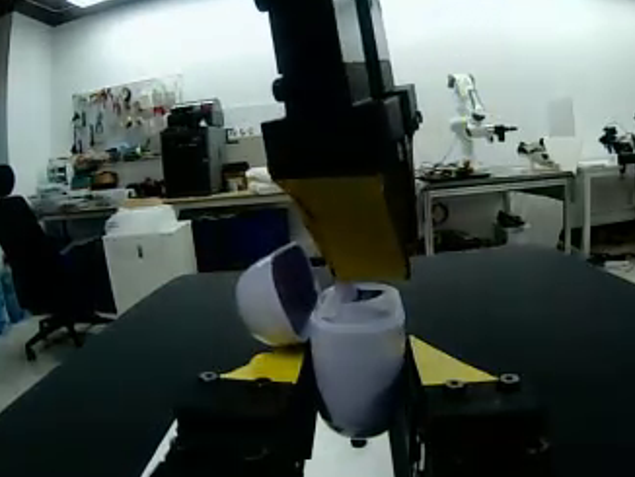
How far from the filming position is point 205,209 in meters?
2.852

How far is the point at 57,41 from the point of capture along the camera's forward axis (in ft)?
10.360

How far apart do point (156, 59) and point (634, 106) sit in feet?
13.865

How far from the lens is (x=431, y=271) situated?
622 millimetres

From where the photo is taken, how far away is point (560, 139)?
7.689ft

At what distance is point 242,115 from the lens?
303.9 cm

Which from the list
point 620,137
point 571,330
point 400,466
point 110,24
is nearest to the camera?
point 400,466

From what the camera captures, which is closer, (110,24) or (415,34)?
(415,34)

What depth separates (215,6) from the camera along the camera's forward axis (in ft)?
9.772

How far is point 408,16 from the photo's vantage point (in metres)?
2.844

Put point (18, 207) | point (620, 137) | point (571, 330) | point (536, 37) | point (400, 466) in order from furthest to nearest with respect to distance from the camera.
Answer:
point (536, 37), point (620, 137), point (18, 207), point (571, 330), point (400, 466)

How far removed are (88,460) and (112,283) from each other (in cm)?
213.9

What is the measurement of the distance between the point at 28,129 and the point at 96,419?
3732mm

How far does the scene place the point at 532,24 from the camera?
107.31 inches

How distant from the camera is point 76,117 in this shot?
320.9cm

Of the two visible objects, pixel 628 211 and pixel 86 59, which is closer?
pixel 628 211

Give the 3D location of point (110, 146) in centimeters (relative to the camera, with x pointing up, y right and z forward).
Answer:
(73.0, -181.9, 318.7)

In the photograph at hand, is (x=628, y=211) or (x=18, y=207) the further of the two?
(x=628, y=211)

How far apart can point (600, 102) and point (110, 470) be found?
12.458ft

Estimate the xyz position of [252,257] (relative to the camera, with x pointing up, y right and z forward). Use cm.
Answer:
(-14.0, -45.4, 284.7)

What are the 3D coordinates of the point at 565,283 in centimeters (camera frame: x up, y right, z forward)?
(-6.9, 32.8, 47.7)

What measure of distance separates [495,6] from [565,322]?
3.306 meters
